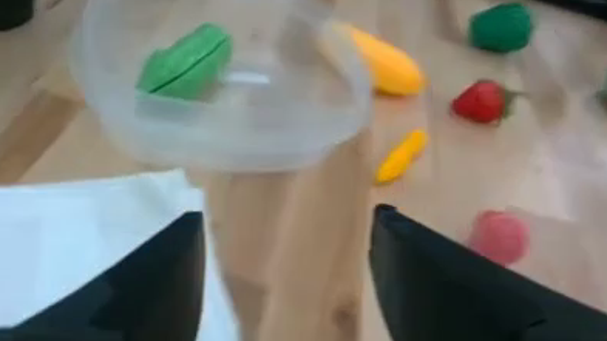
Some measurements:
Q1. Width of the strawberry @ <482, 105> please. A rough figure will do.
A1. 0.04m

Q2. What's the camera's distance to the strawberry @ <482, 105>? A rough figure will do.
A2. 0.38m

